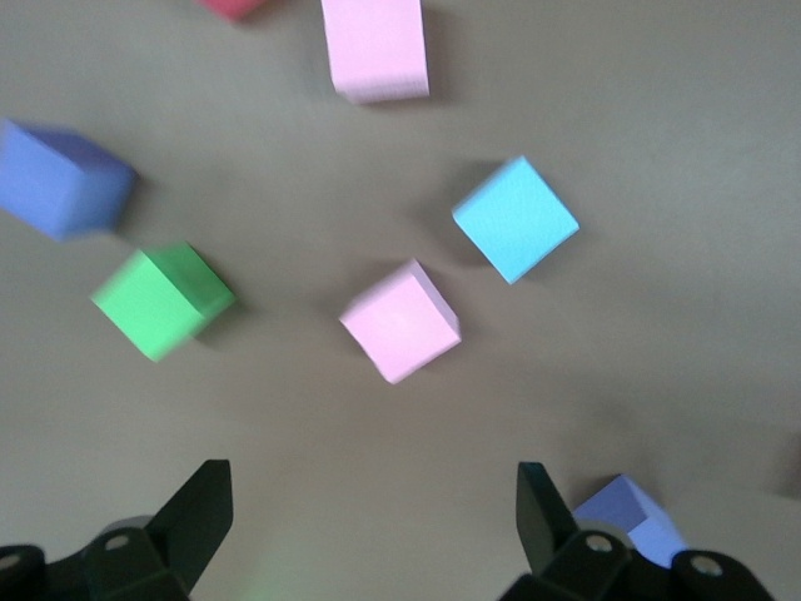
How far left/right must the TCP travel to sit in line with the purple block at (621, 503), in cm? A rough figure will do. right by 19 centimetres
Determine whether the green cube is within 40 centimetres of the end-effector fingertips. yep
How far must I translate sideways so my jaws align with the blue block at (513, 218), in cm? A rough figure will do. right by 8 centimetres
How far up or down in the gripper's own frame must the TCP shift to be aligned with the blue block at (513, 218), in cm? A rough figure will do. up by 11 centimetres
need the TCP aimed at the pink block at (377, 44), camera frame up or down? up
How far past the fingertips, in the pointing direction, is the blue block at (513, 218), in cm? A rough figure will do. 17 centimetres
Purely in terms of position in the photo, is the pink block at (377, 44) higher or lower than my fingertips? higher
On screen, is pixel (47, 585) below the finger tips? yep
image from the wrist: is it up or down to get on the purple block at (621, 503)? down
